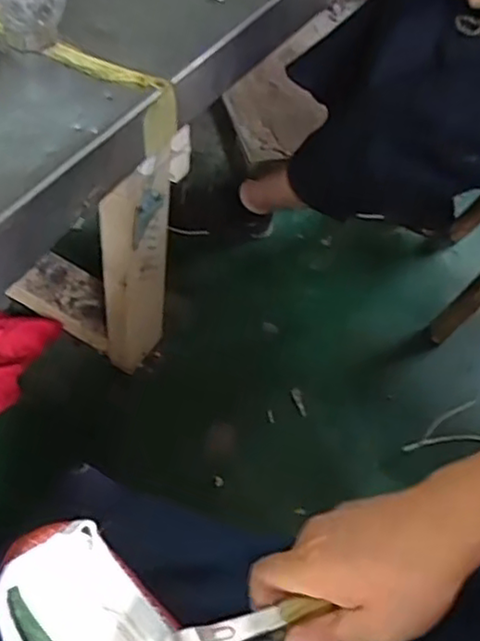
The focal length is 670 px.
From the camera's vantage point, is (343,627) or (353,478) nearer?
(343,627)

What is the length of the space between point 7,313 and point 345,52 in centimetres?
73.5

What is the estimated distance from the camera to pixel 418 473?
1.138 m

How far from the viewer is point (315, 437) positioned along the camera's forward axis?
1.150m

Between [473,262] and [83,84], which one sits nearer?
[83,84]

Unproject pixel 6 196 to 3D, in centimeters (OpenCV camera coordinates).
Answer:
(-15.4, -8.2, 42.3)

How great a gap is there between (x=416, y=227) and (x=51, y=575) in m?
1.174

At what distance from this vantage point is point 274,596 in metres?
0.400

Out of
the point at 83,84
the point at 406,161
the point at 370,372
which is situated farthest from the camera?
the point at 370,372

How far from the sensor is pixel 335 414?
46.51 inches

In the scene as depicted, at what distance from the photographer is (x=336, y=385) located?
3.995 ft

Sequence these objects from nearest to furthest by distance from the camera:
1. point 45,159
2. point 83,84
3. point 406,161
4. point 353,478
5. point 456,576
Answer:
point 456,576 < point 45,159 < point 83,84 < point 406,161 < point 353,478

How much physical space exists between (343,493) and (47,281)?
23.89 inches

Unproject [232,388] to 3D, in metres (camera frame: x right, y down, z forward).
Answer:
(-0.016, 0.116, 1.167)

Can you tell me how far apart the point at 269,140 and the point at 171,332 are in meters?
0.504

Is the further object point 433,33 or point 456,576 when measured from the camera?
point 433,33

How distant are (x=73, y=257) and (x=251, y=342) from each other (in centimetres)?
36.2

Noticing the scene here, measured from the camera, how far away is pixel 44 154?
0.458 meters

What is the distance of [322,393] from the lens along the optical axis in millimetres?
1201

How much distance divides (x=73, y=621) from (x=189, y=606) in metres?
0.091

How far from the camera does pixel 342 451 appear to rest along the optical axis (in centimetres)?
114.3

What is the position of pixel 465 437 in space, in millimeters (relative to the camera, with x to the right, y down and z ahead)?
(364, 189, 1149)

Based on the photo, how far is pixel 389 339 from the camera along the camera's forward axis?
1.299 meters
